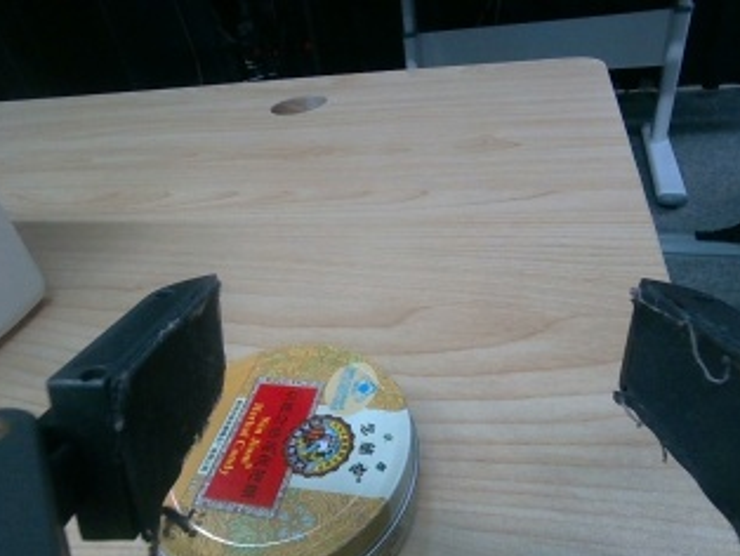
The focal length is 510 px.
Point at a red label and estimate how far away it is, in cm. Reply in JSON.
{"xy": [248, 479], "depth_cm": 12.5}
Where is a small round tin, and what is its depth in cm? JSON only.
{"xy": [293, 488], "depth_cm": 12.1}
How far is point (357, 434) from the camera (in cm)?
13.1
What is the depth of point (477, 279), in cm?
21.4
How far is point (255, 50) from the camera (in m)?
1.69
